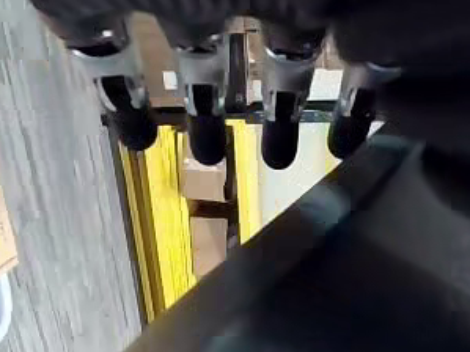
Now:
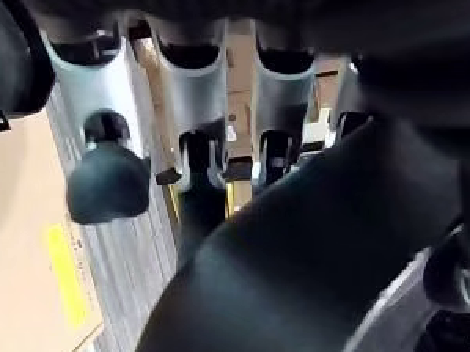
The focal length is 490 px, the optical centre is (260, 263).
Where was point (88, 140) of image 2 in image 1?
moved
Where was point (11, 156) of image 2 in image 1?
out of view
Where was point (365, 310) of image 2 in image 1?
moved
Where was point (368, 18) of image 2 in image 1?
on the gripper
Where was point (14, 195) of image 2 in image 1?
out of view
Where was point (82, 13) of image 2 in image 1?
on the gripper
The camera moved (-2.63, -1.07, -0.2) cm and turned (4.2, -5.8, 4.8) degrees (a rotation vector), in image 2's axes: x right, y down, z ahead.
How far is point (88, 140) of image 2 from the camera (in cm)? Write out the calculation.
In image 1: it moved, so can't triangulate
Depth ≈ 13.7 cm
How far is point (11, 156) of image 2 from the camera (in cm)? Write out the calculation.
In image 1: out of view, so can't triangulate
Depth ≈ 37.3 cm
